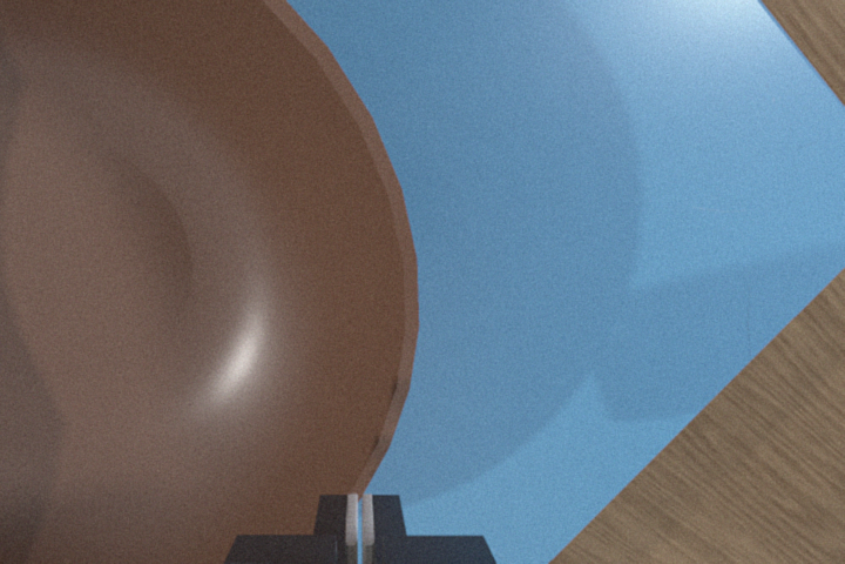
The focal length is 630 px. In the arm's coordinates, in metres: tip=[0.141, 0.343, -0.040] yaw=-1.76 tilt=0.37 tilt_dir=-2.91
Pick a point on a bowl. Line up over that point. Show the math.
Bowl: pixel (113, 281)
Spot straight below the gripper: (351, 508)
Gap right in the image ~ -0.057 m
Gap up in the image ~ 0.042 m
Image right, in the arm's axes = (cos(yaw), sin(yaw)) = (cos(-1.76), sin(-1.76)) = (-0.188, -0.982)
Image up, in the arm's axes = (-sin(yaw), cos(yaw)) = (0.982, -0.188)
Move = gap right * image right + gap up * image up = -0.057 * (-0.188, -0.982) + 0.042 * (0.982, -0.188) = (0.052, 0.048) m
Target = tip + move = (0.141, 0.343) + (0.052, 0.048) = (0.193, 0.391) m
Length of the move = sqrt(0.052**2 + 0.048**2) = 0.071 m
Lined up before moving (within 0.02 m)? 0.071 >= 0.02, so no
